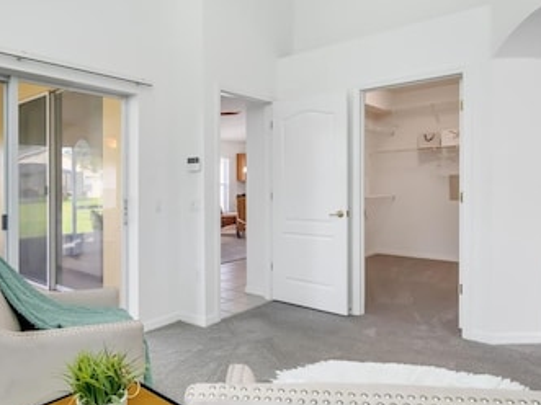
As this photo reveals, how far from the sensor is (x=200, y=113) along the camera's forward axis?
3.62 meters

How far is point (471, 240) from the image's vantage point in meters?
3.58

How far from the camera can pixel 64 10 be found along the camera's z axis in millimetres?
2772

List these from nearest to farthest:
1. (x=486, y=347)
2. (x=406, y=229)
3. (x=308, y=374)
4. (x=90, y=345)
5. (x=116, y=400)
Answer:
(x=116, y=400) → (x=90, y=345) → (x=308, y=374) → (x=486, y=347) → (x=406, y=229)

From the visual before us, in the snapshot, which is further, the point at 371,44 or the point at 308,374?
the point at 371,44

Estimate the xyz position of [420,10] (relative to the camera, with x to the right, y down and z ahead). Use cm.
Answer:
(137, -180, 402)

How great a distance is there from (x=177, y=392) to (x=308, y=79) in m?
3.15

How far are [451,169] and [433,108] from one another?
3.28ft

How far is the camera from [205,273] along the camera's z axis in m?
3.68

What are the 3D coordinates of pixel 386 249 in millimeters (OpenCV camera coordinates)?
(1951, 797, 7606)

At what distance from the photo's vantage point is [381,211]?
761 cm

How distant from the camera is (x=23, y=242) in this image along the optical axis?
290 centimetres

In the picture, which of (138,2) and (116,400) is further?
(138,2)

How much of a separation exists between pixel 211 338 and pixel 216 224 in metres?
0.99

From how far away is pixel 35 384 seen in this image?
1586 millimetres

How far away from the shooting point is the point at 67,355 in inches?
64.4

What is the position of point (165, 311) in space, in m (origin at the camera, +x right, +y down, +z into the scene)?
(-0.96, 0.96, 3.64)

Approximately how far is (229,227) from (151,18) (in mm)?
7197

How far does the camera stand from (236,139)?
11.5 meters

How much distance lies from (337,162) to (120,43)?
2.19 metres

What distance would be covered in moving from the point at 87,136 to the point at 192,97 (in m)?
0.99

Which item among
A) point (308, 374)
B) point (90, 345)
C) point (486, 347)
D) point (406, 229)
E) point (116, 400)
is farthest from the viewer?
point (406, 229)

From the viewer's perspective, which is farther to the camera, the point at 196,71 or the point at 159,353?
the point at 196,71
